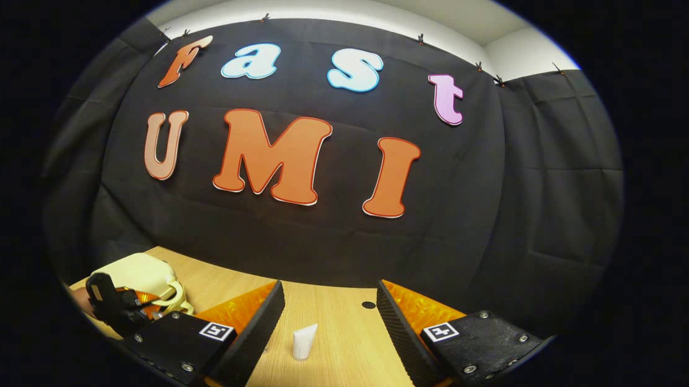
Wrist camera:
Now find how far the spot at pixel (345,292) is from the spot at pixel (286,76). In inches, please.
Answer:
Around 37.6 inches, point to point.
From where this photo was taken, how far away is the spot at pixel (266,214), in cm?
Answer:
I'd say 64.2 centimeters.
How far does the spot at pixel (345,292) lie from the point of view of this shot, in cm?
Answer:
Roughly 72.9 centimeters from the viewpoint.
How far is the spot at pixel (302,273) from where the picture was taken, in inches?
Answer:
Approximately 27.7 inches.
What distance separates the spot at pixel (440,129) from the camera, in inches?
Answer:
Looks like 27.4 inches.
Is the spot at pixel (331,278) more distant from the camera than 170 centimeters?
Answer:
No.
